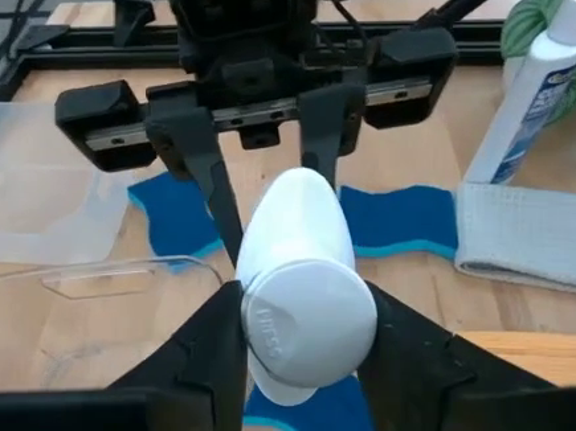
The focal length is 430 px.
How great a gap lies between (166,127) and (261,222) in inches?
3.76

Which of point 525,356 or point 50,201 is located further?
point 50,201

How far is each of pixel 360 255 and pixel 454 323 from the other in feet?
0.301

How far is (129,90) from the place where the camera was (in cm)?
19.7

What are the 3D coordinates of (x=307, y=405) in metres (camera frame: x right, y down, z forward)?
(0.013, 0.132, 0.297)

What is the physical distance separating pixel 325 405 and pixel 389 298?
23.2cm

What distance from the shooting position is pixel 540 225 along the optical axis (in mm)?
379

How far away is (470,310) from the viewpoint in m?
0.353

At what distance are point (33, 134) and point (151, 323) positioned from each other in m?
0.262

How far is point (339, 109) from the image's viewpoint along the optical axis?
18.7cm

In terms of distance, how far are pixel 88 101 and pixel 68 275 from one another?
23.6 cm

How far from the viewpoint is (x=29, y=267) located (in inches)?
14.83

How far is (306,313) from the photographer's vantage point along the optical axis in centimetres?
8.6

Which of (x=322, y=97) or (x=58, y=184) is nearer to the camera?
(x=322, y=97)

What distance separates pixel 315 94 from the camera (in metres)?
0.186

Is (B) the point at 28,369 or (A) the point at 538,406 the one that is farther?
(B) the point at 28,369

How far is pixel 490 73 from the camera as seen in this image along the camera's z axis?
0.541m

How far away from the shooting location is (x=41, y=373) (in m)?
0.320

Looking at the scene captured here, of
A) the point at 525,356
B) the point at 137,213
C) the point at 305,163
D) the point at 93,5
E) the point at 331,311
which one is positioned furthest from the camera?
the point at 93,5

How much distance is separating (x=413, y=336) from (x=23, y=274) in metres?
0.399

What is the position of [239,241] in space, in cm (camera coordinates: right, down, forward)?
(-2.0, 1.1, 17.4)

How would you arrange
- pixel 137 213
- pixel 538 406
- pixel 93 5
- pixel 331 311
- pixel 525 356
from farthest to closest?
pixel 93 5 > pixel 137 213 > pixel 525 356 > pixel 331 311 > pixel 538 406

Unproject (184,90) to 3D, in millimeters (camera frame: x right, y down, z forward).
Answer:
(-47, -56, 190)
